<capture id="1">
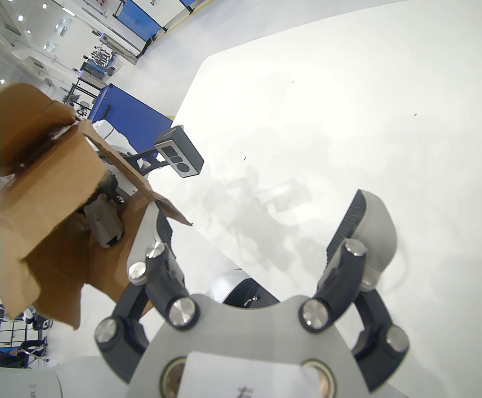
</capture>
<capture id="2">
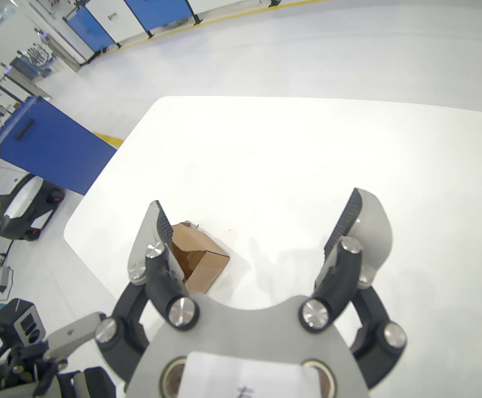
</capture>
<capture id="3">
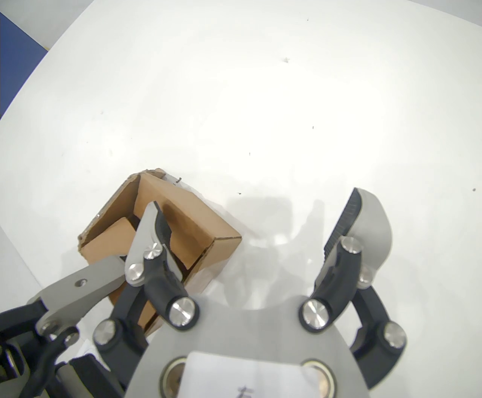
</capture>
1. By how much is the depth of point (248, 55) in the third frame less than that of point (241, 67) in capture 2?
171cm.
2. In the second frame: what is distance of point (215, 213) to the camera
Roughly 38cm.
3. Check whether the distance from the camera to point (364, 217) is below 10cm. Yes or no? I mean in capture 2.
Yes.
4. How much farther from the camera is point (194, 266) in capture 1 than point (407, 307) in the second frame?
116cm.
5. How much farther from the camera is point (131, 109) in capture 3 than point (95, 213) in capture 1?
10cm.
